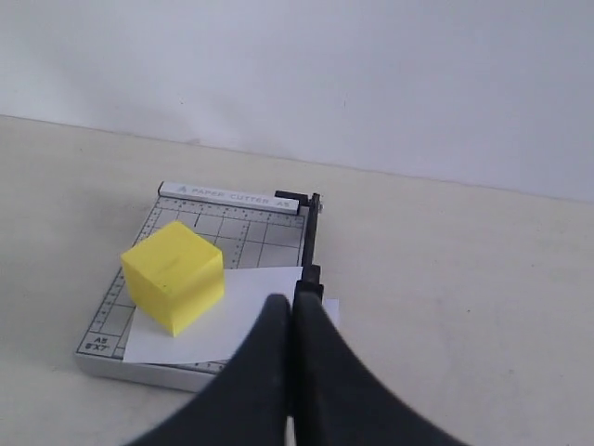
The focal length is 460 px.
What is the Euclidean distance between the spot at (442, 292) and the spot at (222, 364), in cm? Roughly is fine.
Around 25 cm, point to point.
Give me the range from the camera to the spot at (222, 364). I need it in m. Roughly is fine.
Looks like 0.38 m.
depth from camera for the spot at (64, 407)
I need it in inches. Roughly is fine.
It's about 15 in away.
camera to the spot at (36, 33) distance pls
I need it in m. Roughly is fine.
The spot at (36, 33) sits about 0.60 m away.
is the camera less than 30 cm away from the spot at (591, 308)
No.
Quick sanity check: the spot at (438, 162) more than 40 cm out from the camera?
Yes.
